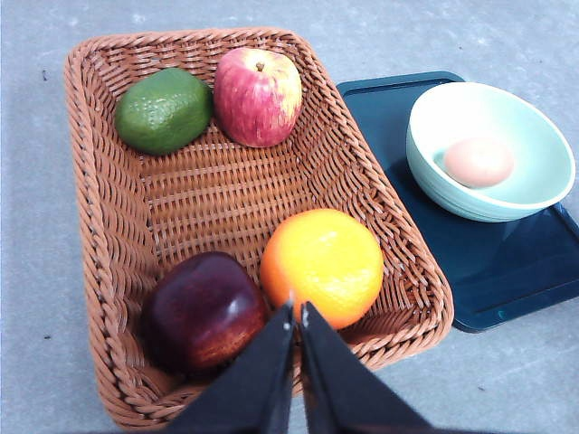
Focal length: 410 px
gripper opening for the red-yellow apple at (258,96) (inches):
2.7
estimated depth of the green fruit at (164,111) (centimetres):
30.0
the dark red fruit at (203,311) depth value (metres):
0.213
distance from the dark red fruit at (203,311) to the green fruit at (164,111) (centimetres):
16.0
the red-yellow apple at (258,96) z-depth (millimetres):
304
